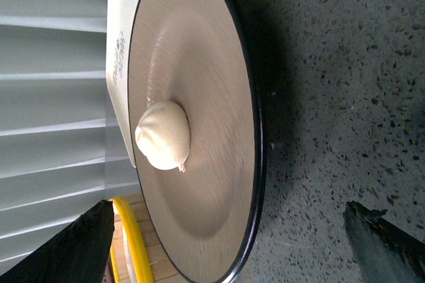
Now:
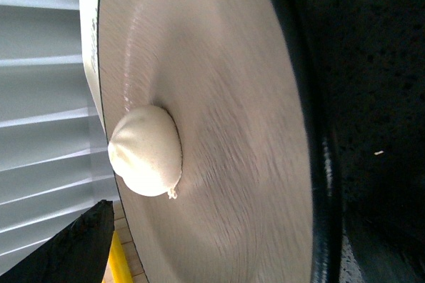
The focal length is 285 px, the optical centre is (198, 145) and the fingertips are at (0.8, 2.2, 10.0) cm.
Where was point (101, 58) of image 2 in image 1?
[131, 67]
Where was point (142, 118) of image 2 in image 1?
[162, 108]
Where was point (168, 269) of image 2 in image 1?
[177, 227]
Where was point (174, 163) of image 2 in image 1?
[184, 142]
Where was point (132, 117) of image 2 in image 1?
[155, 108]
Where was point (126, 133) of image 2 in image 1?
[150, 118]
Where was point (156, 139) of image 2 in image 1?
[171, 123]
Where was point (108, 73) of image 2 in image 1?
[135, 79]
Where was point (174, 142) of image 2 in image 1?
[185, 126]
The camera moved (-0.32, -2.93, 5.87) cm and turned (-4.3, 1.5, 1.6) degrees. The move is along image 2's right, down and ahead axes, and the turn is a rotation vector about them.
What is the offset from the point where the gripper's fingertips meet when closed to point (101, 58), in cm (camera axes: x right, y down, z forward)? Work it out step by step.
In image 1: (131, 67)
Lens distortion: small
With the camera's turn undone = (131, 67) rotated by (4.3, -1.5, -1.6) degrees = (119, 45)
Disparity in x = 119 - 101 = 18 px
Pixels from centre = 119 - 198 = -79 px
Depth = (focal length × move right - pixels from centre × move ahead) / disparity = (285 × (-0.32) - (-79) × 5.87) / 18 = (-91.2 - (-463.73)) / 18 = 372.53 / 18 = 20.7 cm
Right of the camera = (x - centre x) × depth / focal length = (101 - 198) × 20.7 / 285 = -7.0 cm
Down from the camera = (y - centre y) × depth / focal length = (58 - 145) × 20.7 / 285 = -6.3 cm
From the fingertips = (right, down, depth) - fingertips = (-7.0, -6.3, 20.7) - (0.8, 2.2, 10.0) = (-7.8, -8.5, 10.7) cm
If I closed now, would that point be between the fingertips? no
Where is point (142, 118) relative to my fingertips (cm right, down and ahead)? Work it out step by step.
In image 1: (162, 108)
Lens distortion: small
With the camera's turn undone = (162, 108) rotated by (4.3, -1.5, -1.6) degrees = (153, 87)
Disparity in y = 87 - 118 = -31 px
Pixels from centre = 87 - 145 = -58 px
Depth = (focal length × move down - pixels from centre × move ahead) / disparity = (285 × (-2.93) - (-58) × 5.87) / (-31) = (-835.05 - (-340.46)) / (-31) = -494.59 / (-31) = 16.0 cm
Right of the camera = (x - centre x) × depth / focal length = (142 - 198) × 16.0 / 285 = -3.1 cm
Down from the camera = (y - centre y) × depth / focal length = (118 - 145) × 16.0 / 285 = -1.5 cm
From the fingertips = (right, down, depth) - fingertips = (-3.1, -1.5, 16.0) - (0.8, 2.2, 10.0) = (-3.9, -3.7, 6.0) cm
If I closed now, would that point be between the fingertips? no
